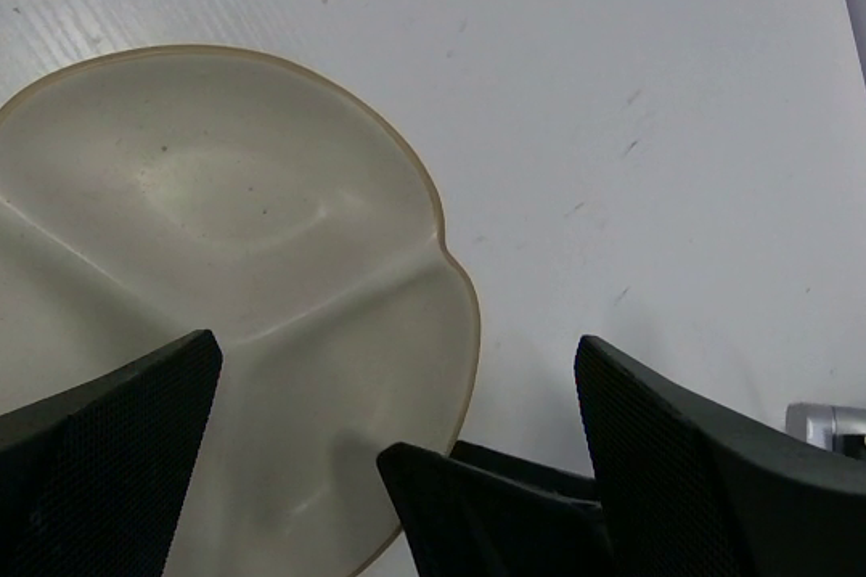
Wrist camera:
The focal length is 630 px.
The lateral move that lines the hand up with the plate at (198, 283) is 0.08 meters to the left.
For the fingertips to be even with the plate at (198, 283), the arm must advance 0.07 meters.
